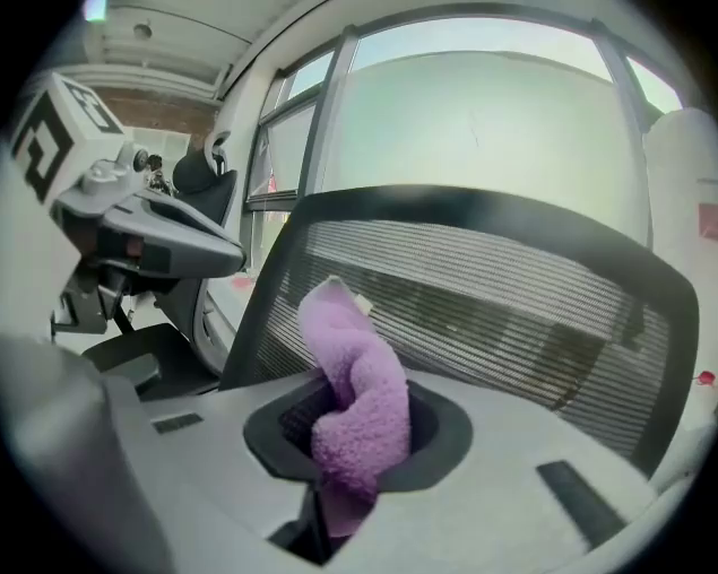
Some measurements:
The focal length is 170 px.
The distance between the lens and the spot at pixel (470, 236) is 13.9 cm.
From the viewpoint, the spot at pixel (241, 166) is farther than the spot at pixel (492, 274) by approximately 106.3 cm.
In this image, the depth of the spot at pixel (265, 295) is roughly 21.9 cm.
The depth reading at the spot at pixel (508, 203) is 11.4 cm.
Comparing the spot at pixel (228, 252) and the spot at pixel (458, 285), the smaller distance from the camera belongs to the spot at pixel (228, 252).
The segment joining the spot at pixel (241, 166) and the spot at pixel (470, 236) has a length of 191.7 cm.
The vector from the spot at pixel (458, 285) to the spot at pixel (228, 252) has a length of 19.4 cm.
